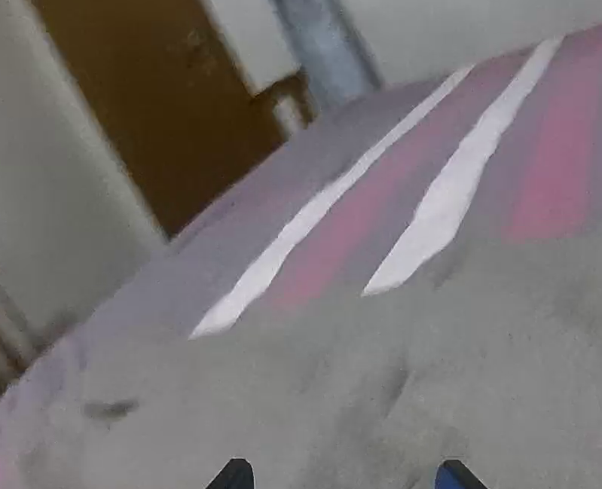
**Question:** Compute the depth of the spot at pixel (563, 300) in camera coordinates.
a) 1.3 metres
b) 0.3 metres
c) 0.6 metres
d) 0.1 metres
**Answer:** b)

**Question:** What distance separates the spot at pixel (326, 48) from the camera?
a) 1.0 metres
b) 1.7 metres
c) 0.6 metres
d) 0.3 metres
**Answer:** b)

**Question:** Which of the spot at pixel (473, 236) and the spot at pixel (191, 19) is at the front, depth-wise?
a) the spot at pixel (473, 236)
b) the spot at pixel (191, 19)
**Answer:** a)

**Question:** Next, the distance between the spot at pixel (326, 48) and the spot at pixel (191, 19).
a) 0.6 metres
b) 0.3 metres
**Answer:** a)

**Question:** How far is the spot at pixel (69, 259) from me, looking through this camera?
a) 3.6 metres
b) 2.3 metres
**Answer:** b)

